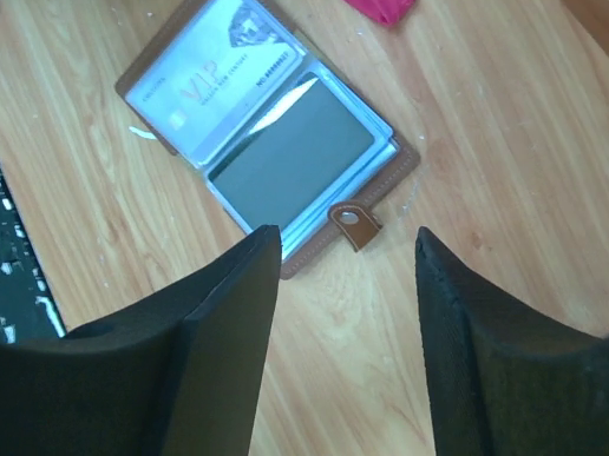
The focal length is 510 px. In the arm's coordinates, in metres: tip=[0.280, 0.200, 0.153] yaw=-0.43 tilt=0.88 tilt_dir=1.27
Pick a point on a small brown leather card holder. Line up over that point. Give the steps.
Small brown leather card holder: pixel (352, 223)
Spot straight below the gripper: (392, 207)
Offset right in the picture ≈ -0.020 m
Offset up in the picture ≈ -0.008 m
Picture right, in the arm's axes = (cos(yaw), sin(yaw)) = (cos(-0.43), sin(-0.43)) = (0.909, -0.417)
Picture up, in the arm's axes = (-sin(yaw), cos(yaw)) = (0.417, 0.909)
Move = offset right × picture right + offset up × picture up = -0.020 × (0.909, -0.417) + (-0.008) × (0.417, 0.909) = (-0.022, 0.001) m
Target = tip + move = (0.280, 0.200) + (-0.022, 0.001) = (0.258, 0.201) m
Length of the move = √((-0.022)² + 0.001²) = 0.022 m
Lined up already (within 0.02 m)? 0.022 ≥ 0.02, so no
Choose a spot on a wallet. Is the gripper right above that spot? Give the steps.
Wallet: pixel (213, 101)
Spot straight below the gripper: (392, 207)
Offset right in the picture ≈ -0.102 m
Offset up in the picture ≈ 0.059 m
Picture right, in the arm's axes = (cos(yaw), sin(yaw)) = (cos(-0.43), sin(-0.43)) = (0.909, -0.417)
Picture up, in the arm's axes = (-sin(yaw), cos(yaw)) = (0.417, 0.909)
Move = offset right × picture right + offset up × picture up = -0.102 × (0.909, -0.417) + 0.059 × (0.417, 0.909) = (-0.068, 0.096) m
Target = tip + move = (0.280, 0.200) + (-0.068, 0.096) = (0.212, 0.296) m
Length of the move = √((-0.068)² + 0.096²) = 0.118 m
Lined up (within 0.02 m)? 0.118 ≥ 0.02, so no
